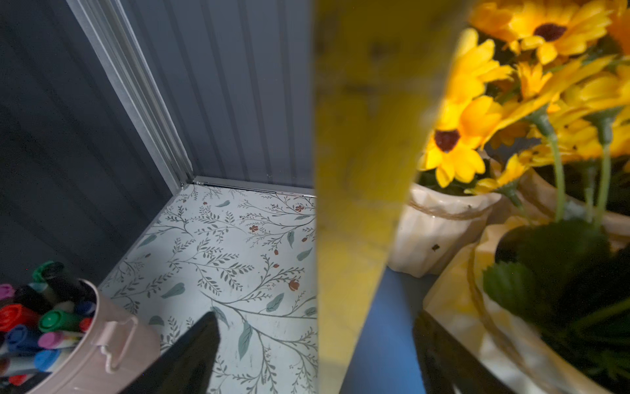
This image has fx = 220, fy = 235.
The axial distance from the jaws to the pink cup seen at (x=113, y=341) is 0.058 metres.
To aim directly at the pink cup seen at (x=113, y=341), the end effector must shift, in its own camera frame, down.
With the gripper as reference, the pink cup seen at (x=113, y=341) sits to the left.
